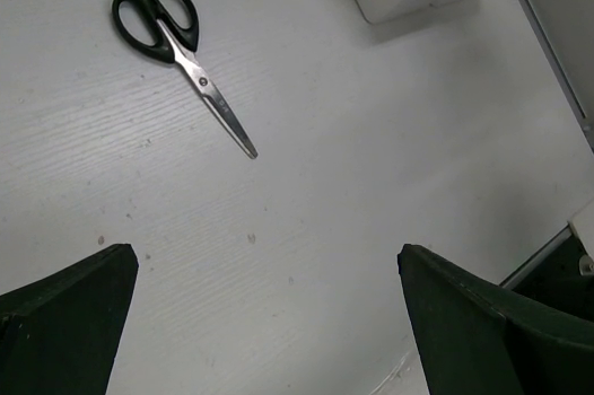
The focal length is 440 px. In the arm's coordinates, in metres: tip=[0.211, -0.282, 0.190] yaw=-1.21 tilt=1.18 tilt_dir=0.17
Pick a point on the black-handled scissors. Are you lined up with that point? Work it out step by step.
Black-handled scissors: pixel (174, 45)
Spot straight below the gripper: (170, 287)
Gap right in the picture ≈ -0.009 m
Gap up in the picture ≈ 0.183 m
Picture right, in the arm's axes = (cos(yaw), sin(yaw)) = (cos(-1.21), sin(-1.21)) = (0.353, -0.936)
Picture up, in the arm's axes = (-sin(yaw), cos(yaw)) = (0.936, 0.353)
Move = gap right × picture right + gap up × picture up = -0.009 × (0.353, -0.936) + 0.183 × (0.936, 0.353) = (0.168, 0.073) m
Target = tip + move = (0.211, -0.282) + (0.168, 0.073) = (0.379, -0.209) m
Length of the move = √(0.168² + 0.073²) = 0.183 m
Lined up (within 0.02 m)? 0.183 ≥ 0.02, so no
